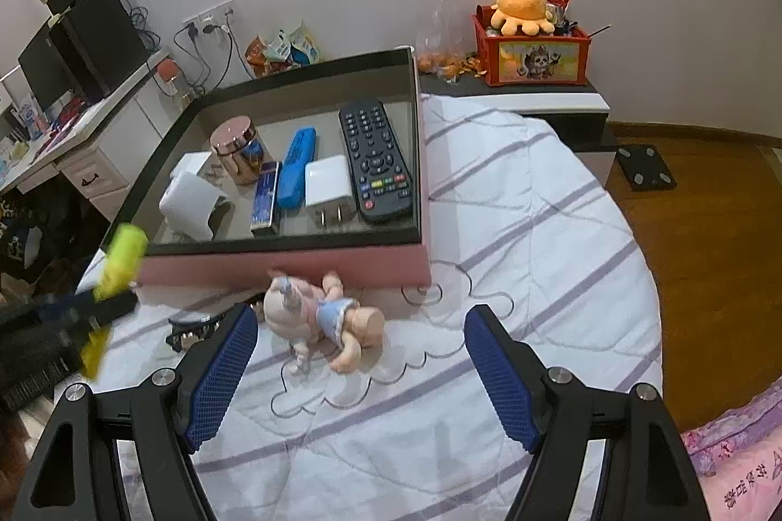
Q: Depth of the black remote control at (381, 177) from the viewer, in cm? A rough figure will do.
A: Close to 26 cm.
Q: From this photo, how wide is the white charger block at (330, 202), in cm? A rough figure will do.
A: About 4 cm, judging by the image.
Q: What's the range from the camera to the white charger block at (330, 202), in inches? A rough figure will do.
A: 10 in from the camera.
